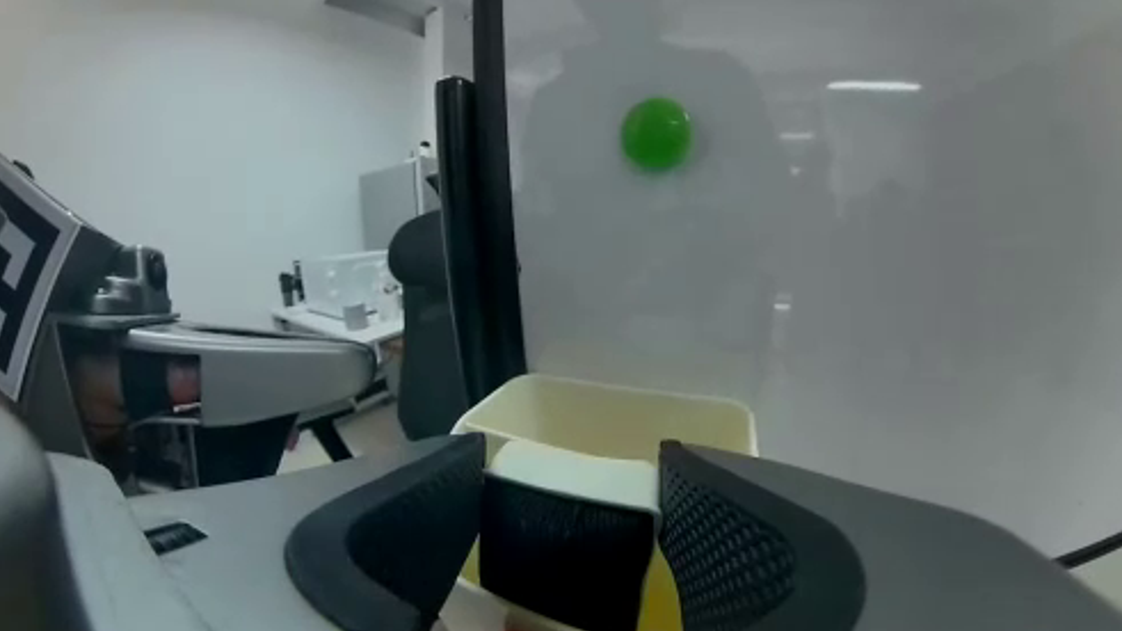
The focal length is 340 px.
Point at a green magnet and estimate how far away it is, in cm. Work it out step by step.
Location: (654, 131)
Edges: (618, 134), (693, 134)
Span in pixels = 693 - 618 = 75 px
Physical span ≈ 3.3 cm
Distance from the camera = focal length · physical span / span in pixels = 340 · 3.3 / 75 = 15.0 cm
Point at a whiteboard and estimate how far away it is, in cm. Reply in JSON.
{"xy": [876, 140], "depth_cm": 11.1}
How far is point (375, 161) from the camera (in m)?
2.309
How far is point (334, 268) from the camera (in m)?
1.322
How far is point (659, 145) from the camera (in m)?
0.141
